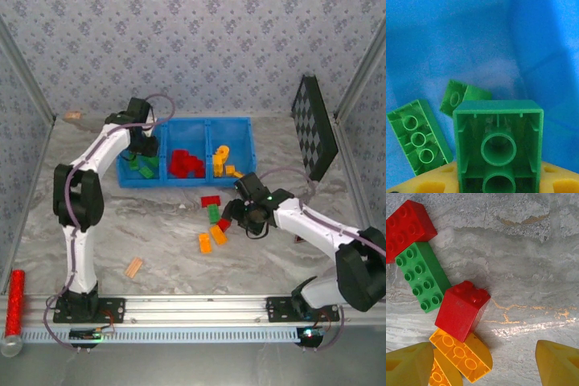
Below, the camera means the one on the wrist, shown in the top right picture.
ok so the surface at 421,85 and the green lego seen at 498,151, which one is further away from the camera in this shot The surface at 421,85
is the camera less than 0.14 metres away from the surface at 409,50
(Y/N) N
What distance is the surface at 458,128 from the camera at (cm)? 6.7 centimetres
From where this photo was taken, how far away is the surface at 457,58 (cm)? 18.5 centimetres
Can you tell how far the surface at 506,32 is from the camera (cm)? 18.1 centimetres
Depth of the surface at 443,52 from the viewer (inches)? 7.3 inches
